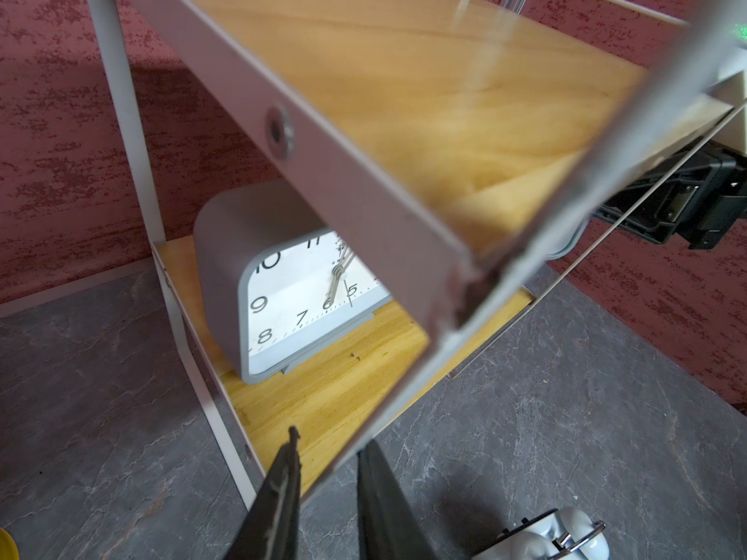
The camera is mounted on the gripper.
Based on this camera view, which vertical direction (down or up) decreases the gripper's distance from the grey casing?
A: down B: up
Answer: B
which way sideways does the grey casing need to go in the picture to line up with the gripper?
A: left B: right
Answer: B
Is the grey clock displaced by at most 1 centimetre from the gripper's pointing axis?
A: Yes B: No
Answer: B
